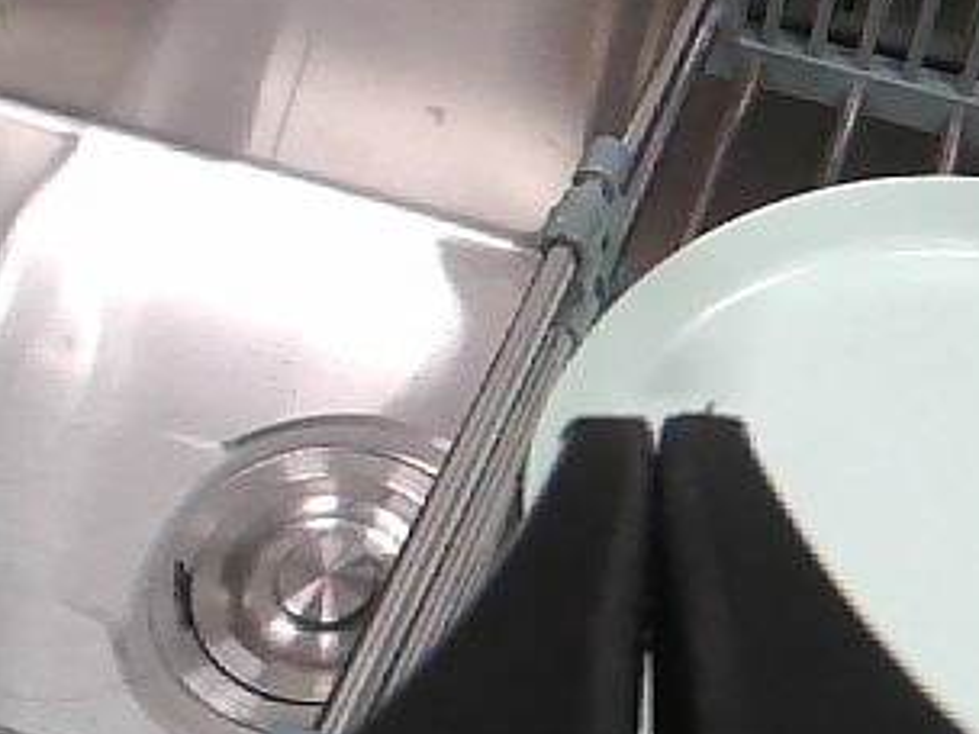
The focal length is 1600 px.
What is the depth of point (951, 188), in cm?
43.1
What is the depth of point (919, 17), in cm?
52.9
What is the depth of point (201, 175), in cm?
66.6
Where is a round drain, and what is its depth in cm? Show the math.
Position in the image: (281, 552)
Endpoints: (206, 699), (341, 417)
Span in pixels = √((341 - 206)² + (699 - 417)²) = 313 px
Real span ≈ 11.0 cm
Distance = focal length × real span / span in pixels = 1600 × 11.0 / 313 = 56.2 cm
